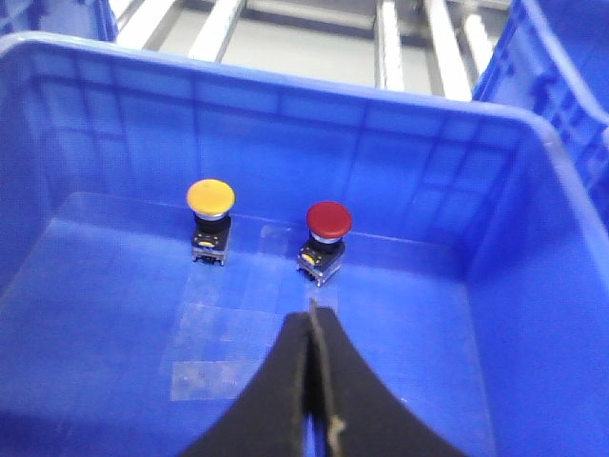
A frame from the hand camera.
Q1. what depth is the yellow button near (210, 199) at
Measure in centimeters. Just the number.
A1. 38.4

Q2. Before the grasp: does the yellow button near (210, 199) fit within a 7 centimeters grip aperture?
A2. Yes

